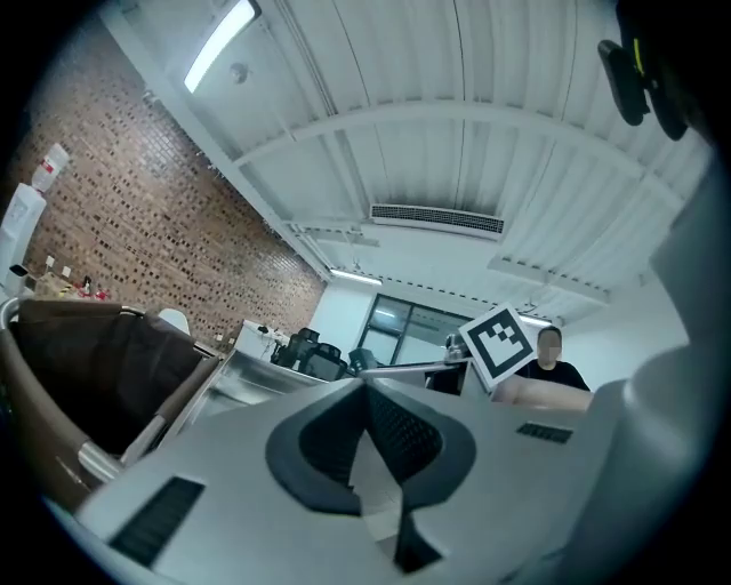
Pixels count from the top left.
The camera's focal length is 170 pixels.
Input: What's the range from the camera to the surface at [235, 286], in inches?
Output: 118.7 in.
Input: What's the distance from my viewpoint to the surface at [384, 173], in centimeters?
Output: 203.7 cm.
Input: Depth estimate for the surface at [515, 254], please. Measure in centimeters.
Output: 228.0 cm.
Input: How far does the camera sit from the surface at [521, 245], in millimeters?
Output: 2070 mm.
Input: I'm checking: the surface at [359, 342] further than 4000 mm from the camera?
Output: Yep.
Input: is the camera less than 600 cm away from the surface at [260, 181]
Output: Yep.
